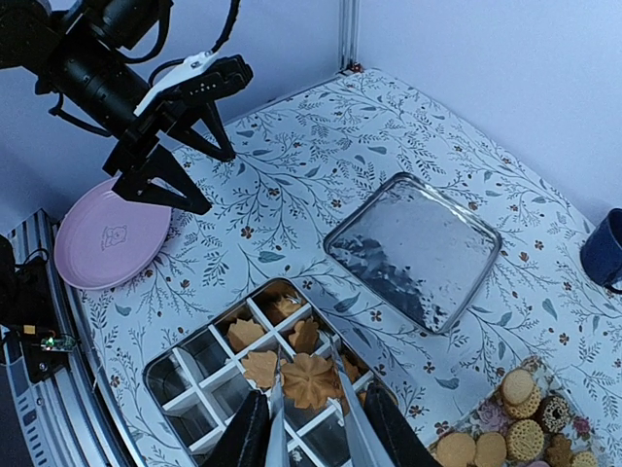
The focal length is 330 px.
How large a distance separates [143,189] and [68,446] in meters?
0.317

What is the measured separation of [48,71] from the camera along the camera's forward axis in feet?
0.617

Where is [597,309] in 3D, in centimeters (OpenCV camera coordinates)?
(40.0, 11.0, 33.7)

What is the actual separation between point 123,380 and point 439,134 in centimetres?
60.2

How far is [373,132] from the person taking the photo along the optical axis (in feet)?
1.772

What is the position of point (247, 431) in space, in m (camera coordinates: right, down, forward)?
(-0.016, 0.048, 0.069)

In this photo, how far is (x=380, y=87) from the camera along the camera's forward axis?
2.069 ft

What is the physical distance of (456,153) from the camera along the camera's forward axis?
511 mm

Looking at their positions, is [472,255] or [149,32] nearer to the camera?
[472,255]

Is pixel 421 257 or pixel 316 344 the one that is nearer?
pixel 316 344

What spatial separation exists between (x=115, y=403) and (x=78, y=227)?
276mm

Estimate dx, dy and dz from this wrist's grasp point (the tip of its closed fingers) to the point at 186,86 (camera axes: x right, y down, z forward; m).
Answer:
(-0.095, -0.160, 0.125)

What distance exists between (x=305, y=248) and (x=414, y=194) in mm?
177

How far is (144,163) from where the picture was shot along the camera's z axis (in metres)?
0.234

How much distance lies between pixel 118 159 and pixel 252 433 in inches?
9.73

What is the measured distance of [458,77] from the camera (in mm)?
531

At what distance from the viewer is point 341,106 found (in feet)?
1.926

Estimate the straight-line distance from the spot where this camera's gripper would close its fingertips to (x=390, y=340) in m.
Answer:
0.269

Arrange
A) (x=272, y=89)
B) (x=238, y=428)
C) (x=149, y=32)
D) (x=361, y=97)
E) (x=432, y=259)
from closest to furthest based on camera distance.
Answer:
(x=238, y=428)
(x=432, y=259)
(x=149, y=32)
(x=361, y=97)
(x=272, y=89)

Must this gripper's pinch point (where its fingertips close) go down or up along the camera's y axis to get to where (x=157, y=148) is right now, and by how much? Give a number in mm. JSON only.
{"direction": "up", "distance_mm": 117}

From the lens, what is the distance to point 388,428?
2.68 inches

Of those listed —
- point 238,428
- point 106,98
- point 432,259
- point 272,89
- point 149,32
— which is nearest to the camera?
point 238,428

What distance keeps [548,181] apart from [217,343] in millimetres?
582

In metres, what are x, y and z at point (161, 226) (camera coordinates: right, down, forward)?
(-0.204, -0.007, 0.419)

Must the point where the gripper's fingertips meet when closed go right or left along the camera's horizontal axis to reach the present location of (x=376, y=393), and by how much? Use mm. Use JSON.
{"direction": "right", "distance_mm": 17}

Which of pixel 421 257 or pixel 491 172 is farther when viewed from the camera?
pixel 491 172

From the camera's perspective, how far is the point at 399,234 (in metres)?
0.415
